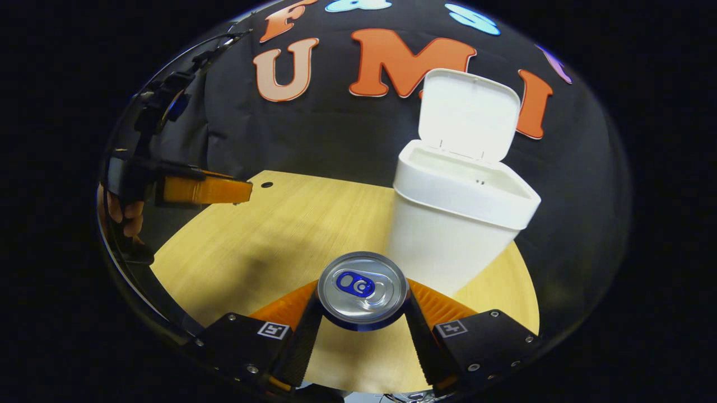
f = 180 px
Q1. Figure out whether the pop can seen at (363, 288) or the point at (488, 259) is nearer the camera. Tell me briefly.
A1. The pop can seen at (363, 288) is closest.

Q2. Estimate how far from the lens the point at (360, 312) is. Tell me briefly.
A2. About 9.7cm from the camera.

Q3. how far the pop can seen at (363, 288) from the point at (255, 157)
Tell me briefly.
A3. Around 84.5cm.

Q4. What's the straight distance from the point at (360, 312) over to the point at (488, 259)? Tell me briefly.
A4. The distance is about 23.0cm.

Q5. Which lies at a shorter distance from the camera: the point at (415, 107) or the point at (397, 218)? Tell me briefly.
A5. The point at (397, 218) is closer.

